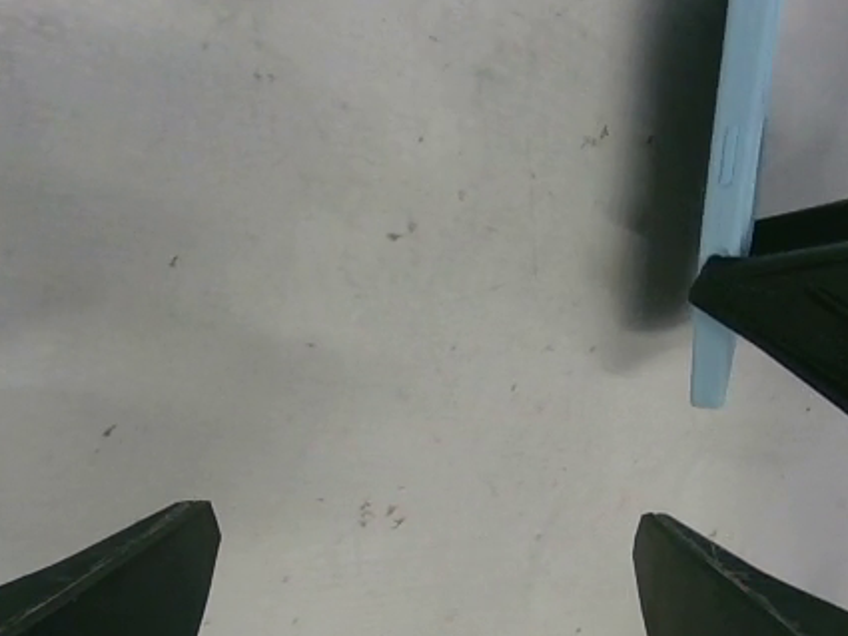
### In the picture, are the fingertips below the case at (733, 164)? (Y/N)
Y.

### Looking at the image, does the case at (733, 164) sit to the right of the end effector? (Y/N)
Y.

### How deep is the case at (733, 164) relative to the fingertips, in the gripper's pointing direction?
Approx. 13.5 cm.

